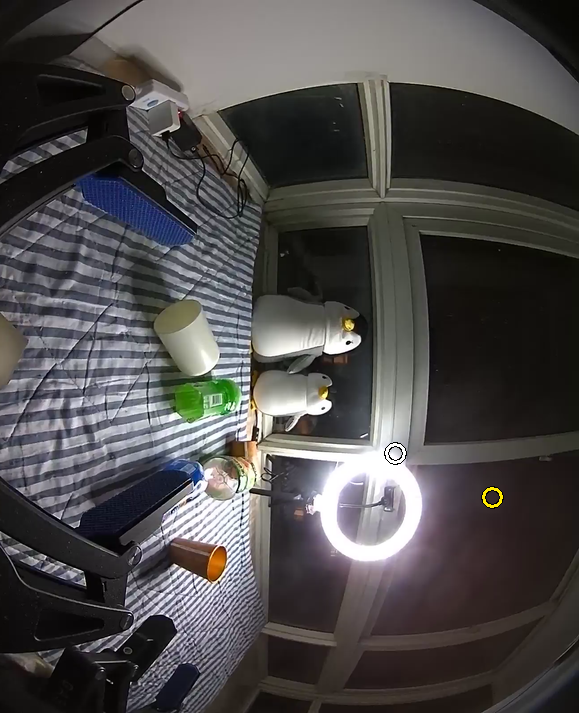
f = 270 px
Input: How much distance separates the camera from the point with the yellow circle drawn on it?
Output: 570 mm
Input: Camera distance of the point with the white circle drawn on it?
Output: 658 mm
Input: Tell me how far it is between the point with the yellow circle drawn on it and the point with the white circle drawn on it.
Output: 406 mm
